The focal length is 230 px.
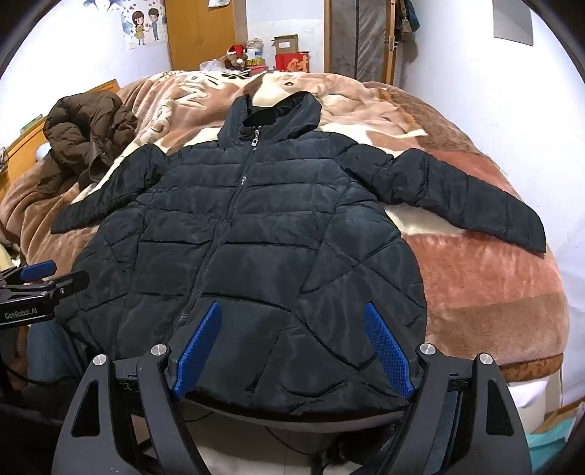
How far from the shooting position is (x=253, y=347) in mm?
192

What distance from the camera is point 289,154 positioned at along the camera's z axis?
0.437 m

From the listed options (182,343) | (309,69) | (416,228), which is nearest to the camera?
(182,343)

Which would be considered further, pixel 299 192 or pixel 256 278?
pixel 299 192

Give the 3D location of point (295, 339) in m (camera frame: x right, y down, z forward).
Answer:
(0.004, 0.087, 0.196)

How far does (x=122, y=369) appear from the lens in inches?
2.29

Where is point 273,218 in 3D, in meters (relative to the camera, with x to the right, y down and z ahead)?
(-0.024, -0.037, 0.307)

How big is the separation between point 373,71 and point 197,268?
3.392 metres

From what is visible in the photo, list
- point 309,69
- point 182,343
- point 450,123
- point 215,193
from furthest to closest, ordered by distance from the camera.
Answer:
point 309,69
point 450,123
point 215,193
point 182,343

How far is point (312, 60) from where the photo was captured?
204.8 cm

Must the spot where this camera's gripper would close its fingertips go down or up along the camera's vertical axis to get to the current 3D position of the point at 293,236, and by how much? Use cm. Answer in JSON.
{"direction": "up", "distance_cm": 4.8}

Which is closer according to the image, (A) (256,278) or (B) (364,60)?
(A) (256,278)

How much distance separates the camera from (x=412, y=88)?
1.799m

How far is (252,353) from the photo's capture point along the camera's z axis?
187 mm

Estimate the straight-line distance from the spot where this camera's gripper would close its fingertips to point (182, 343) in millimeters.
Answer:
69

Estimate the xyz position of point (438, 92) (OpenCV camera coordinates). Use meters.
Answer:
(1.320, -1.362, 1.324)

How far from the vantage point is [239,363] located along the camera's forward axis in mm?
181

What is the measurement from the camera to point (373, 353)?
0.594ft

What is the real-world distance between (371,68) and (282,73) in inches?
98.00

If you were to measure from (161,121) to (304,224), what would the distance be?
72.8cm

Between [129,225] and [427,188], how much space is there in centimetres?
49.9

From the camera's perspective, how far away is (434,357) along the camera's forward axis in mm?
64

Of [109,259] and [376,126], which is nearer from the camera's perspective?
[109,259]

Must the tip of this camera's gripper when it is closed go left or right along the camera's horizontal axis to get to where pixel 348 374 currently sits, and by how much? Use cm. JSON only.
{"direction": "right", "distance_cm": 5.0}

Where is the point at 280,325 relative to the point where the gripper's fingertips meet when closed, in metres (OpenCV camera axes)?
(-0.011, 0.040, 0.077)

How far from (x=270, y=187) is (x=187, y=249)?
172 mm

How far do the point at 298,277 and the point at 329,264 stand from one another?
3.8 centimetres
